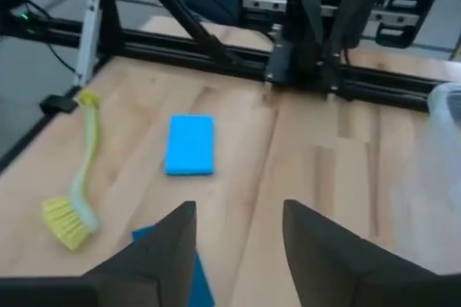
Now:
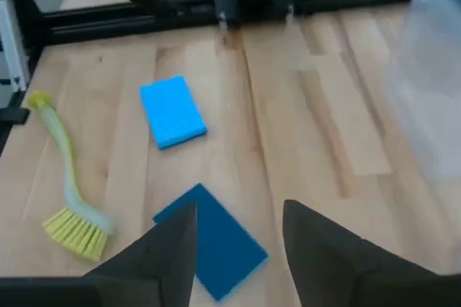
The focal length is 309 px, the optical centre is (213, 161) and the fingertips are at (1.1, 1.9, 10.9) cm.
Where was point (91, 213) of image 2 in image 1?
[84, 208]
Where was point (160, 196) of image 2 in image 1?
[146, 215]
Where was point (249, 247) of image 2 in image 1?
[202, 291]
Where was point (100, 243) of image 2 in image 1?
[80, 236]
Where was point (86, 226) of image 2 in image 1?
[74, 217]
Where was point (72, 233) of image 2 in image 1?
[62, 218]
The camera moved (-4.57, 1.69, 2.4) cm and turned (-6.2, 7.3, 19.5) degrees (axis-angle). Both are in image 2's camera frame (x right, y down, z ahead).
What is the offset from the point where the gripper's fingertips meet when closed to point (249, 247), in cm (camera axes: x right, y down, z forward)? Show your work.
Same point in image 1: (202, 291)
Lens distortion: small
Without the rotation = (202, 291) rotated by (6.2, -7.3, -19.5) degrees = (201, 257)
Shift in x = 201 − 249 = -48 px
Pixels from centre = 201 − 213 = -12 px
Depth = (focal length × move right − pixels from centre × move ahead) ÷ shift = (309 × (-4.57) − (-12) × 2.4) ÷ (-48) = (-1412.13 − (-28.8)) ÷ (-48) = -1383.33 ÷ (-48) = 28.8 cm
Right of the camera = (x − centre x) × depth ÷ focal length = (249 − 213) × 28.8 ÷ 309 = 3.4 cm
Down from the camera = (y − centre y) × depth ÷ focal length = (247 − 161) × 28.8 ÷ 309 = 8.0 cm
Offset = (right, down, depth) − fingertips = (3.4, 8.0, 28.8) − (1.1, 1.9, 10.9) = (2.3, 6.1, 17.9) cm
Between the fingers? no
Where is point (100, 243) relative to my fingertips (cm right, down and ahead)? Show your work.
Same point in image 1: (80, 236)
Lens distortion: small
Without the rotation = (80, 236) rotated by (6.2, -7.3, -19.5) degrees = (65, 253)
Shift in x = 65 − 100 = -35 px
Pixels from centre = 65 − 213 = -148 px
Depth = (focal length × move right − pixels from centre × move ahead) ÷ shift = (309 × (-4.57) − (-148) × 2.4) ÷ (-35) = (-1412.13 − (-355.2)) ÷ (-35) = -1056.93 ÷ (-35) = 30.2 cm
Right of the camera = (x − centre x) × depth ÷ focal length = (100 − 213) × 30.2 ÷ 309 = -11.0 cm
Down from the camera = (y − centre y) × depth ÷ focal length = (243 − 161) × 30.2 ÷ 309 = 8.0 cm
Offset = (right, down, depth) − fingertips = (-11.0, 8.0, 30.2) − (1.1, 1.9, 10.9) = (-12.1, 6.1, 19.3) cm
Between the fingers? no
